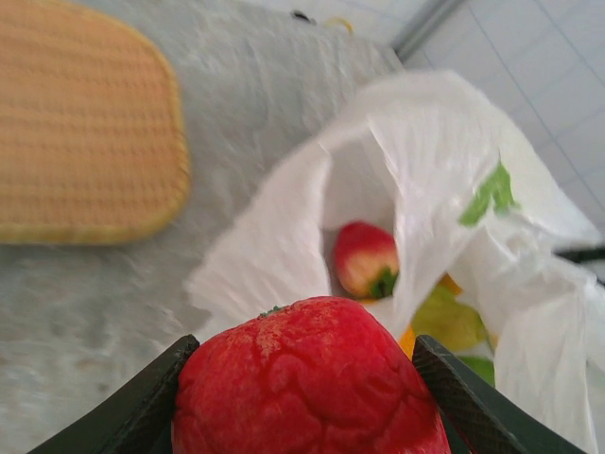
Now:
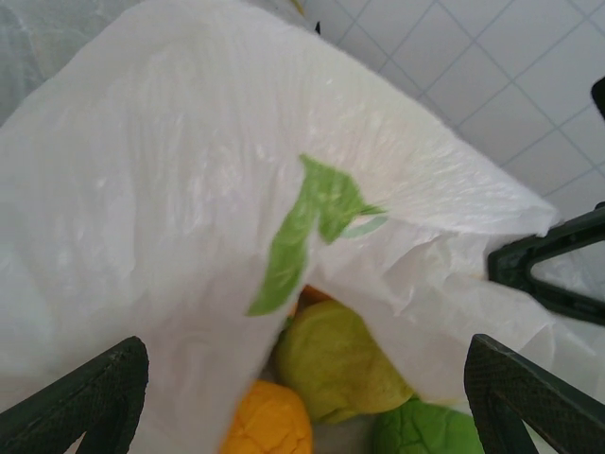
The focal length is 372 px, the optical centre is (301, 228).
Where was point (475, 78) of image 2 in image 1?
[548, 167]
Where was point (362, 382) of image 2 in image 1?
[451, 324]
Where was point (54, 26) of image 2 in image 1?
[271, 62]
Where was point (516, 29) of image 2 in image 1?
[590, 138]
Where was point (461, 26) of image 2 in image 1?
[545, 125]
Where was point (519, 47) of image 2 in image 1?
[590, 152]
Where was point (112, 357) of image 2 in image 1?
on the gripper
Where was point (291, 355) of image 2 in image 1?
hidden
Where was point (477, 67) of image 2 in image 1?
[552, 160]
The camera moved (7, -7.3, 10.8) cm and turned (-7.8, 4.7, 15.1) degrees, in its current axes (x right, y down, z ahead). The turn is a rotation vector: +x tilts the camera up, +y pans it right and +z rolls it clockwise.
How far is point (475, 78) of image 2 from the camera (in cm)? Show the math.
Match in image 1: (548, 167)
Lens distortion: small
Without the rotation = (548, 167) rotated by (7.8, -4.7, -15.1) degrees = (486, 59)
Shift in y = 59 − 78 = -19 px
Pixels from centre = 59 − 228 = -169 px
Depth = (focal length × move down − pixels from centre × move ahead) ÷ shift = (372 × (-7.3) − (-169) × 10.8) ÷ (-19) = (-2715.6 − (-1825.2)) ÷ (-19) = -890.4 ÷ (-19) = 46.9 cm
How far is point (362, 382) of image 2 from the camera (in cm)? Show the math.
Match in image 1: (451, 324)
Lens distortion: small
Without the rotation = (451, 324) rotated by (7.8, -4.7, -15.1) degrees = (427, 234)
Shift in y = 234 − 382 = -148 px
Pixels from centre = 234 − 228 = 6 px
Depth = (focal length × move down − pixels from centre × move ahead) ÷ shift = (372 × (-7.3) − 6 × 10.8) ÷ (-148) = (-2715.6 − 64.8) ÷ (-148) = -2780.4 ÷ (-148) = 18.8 cm
